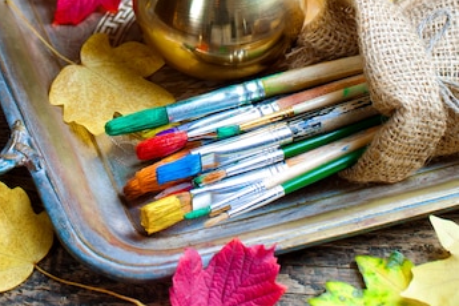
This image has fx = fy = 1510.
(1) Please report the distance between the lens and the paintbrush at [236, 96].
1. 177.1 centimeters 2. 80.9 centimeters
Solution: 2
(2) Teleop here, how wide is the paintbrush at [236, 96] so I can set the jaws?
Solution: 1.0 centimeters
